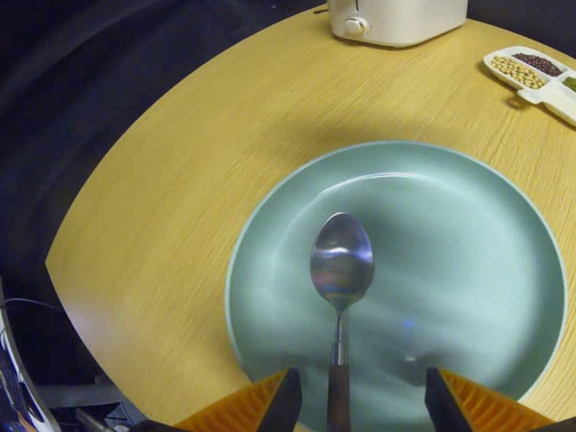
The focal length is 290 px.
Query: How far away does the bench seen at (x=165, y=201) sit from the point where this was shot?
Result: The camera is 9.9 inches from the bench seen at (x=165, y=201).
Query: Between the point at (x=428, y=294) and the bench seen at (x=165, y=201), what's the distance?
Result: About 9.1 inches, straight-line.
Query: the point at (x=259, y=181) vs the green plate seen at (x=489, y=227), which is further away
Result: I'd go with the point at (x=259, y=181).
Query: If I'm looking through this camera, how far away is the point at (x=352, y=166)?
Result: Roughly 7.3 inches.
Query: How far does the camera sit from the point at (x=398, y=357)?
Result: Roughly 5.2 inches from the viewpoint.
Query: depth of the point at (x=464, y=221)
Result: The depth is 6.2 inches.
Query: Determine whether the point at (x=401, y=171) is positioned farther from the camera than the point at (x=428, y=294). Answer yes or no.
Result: yes
